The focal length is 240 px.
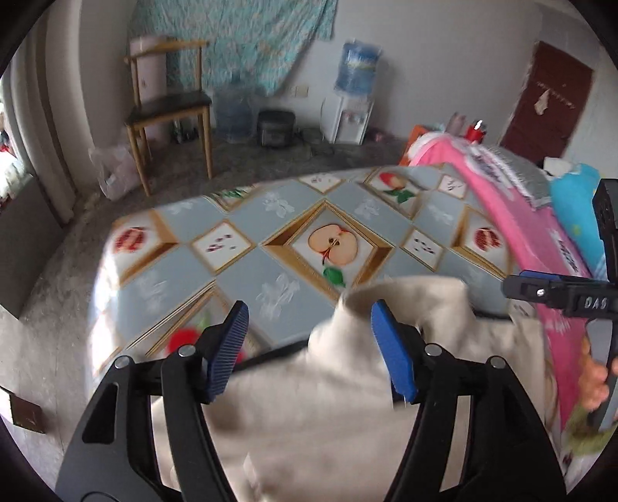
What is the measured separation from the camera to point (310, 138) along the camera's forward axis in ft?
5.16

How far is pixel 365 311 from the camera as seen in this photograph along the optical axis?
210 millimetres

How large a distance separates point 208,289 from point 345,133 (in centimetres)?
162.3

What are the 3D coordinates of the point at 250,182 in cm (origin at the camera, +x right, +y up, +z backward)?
(-31.3, 33.2, -116.7)

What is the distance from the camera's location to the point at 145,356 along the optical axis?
0.597 feet

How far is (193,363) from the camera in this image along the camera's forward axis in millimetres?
66

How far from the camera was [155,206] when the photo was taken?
0.95 meters

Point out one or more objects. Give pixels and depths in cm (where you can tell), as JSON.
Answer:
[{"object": "wooden chair", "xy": [170, 108], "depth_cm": 77.0}, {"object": "water dispenser", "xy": [349, 112]}, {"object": "patterned wall hanging", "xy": [240, 39]}, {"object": "dark door", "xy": [549, 100]}, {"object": "cream jacket", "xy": [348, 417], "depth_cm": 16.8}]

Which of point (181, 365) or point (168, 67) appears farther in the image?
point (168, 67)

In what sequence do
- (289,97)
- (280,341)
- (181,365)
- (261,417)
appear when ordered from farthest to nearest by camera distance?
(289,97) > (280,341) > (261,417) > (181,365)

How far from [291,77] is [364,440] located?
1798mm

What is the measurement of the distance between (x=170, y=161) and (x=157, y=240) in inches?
48.34

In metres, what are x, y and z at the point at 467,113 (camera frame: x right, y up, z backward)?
(1.579, 1.351, -1.742)

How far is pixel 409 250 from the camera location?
0.34m

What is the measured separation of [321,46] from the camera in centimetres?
118.5

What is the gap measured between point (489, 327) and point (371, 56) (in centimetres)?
158.9

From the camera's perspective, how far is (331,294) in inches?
10.63

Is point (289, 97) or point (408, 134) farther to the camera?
point (408, 134)
